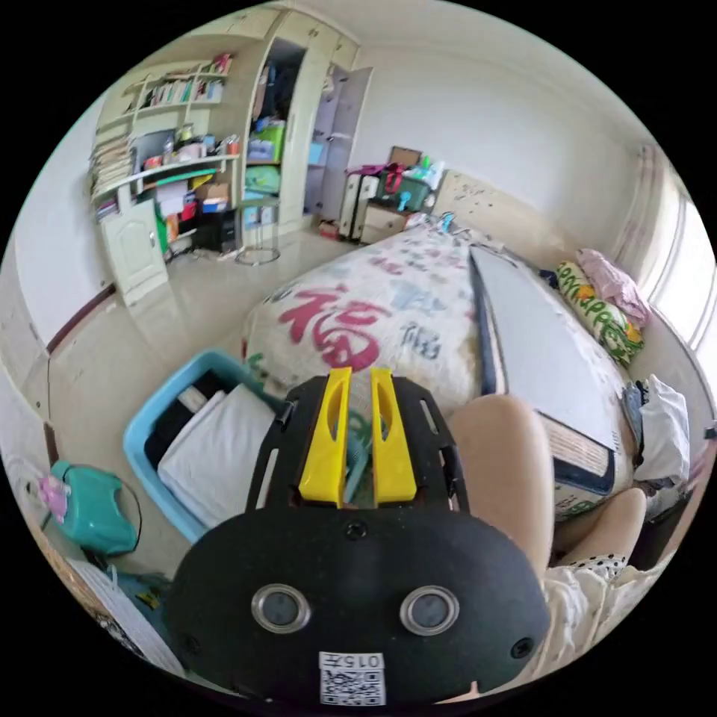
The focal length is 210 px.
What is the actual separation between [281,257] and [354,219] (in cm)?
122.5

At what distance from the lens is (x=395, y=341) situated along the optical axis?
50.4cm

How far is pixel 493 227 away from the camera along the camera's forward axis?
218.1cm

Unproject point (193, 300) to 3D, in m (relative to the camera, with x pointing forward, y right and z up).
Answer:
(1.655, -1.681, 0.652)

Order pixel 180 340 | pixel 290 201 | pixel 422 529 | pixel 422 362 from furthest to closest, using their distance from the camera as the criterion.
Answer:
1. pixel 290 201
2. pixel 180 340
3. pixel 422 362
4. pixel 422 529

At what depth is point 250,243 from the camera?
8.172 feet

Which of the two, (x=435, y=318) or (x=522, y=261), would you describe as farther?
(x=522, y=261)

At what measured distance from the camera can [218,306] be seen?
64.48 inches

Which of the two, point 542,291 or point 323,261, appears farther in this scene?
point 323,261

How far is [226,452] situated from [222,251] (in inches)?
107.92

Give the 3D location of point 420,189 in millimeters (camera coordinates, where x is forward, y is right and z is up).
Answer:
(2087, 778, 2279)

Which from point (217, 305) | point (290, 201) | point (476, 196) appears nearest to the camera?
point (217, 305)

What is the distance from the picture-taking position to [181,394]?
2.165ft

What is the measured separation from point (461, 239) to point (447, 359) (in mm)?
2181

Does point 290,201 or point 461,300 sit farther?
point 290,201

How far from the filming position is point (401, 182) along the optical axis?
6.933 ft

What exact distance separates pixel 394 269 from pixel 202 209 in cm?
266.1

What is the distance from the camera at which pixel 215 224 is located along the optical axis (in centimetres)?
187.5

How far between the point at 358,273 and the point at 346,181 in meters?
3.368

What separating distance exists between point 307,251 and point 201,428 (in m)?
2.716

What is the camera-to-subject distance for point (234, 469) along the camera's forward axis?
51.6 cm

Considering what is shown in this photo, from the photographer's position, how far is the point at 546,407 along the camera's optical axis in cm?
43.6

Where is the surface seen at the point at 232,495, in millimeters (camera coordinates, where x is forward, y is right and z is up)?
(466, -364, -371)
